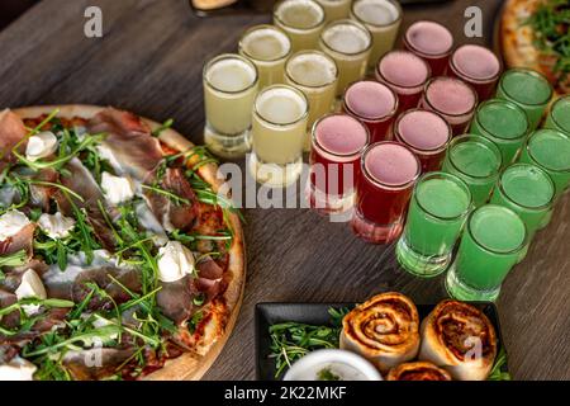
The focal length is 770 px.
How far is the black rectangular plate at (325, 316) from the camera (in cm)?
56.9
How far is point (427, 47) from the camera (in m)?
0.713
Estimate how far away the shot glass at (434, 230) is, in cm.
58.2
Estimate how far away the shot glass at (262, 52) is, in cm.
69.2
